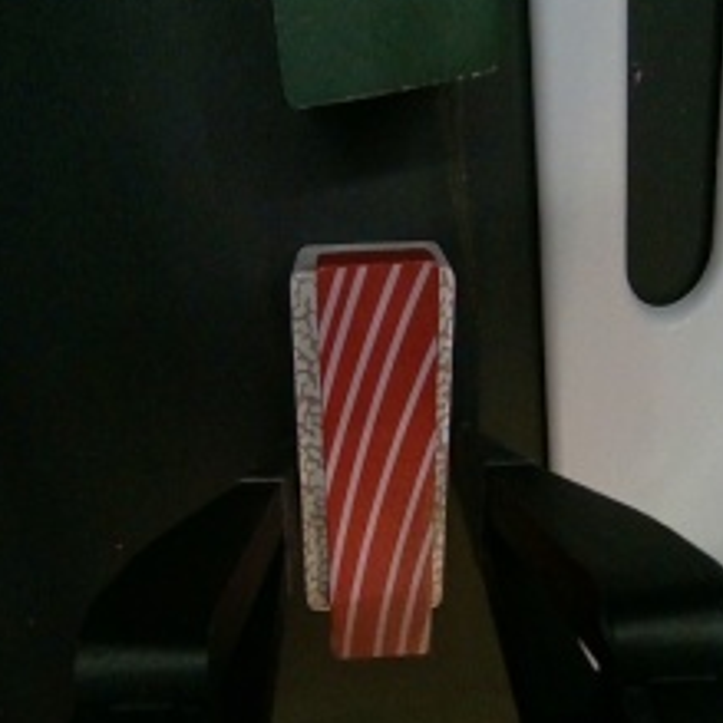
- Which is nearer to us in this shot, the surface at (120, 661) or the surface at (411, 127)?
- The surface at (120, 661)
- The surface at (44, 203) — depth?
- 13 cm
- The surface at (411, 127) is how far from the surface at (110, 562)?
- 14 cm
- please estimate depth for the surface at (526, 87)
- 13 cm
- Tell me the distance between the camera and the surface at (628, 216).
- 14 cm
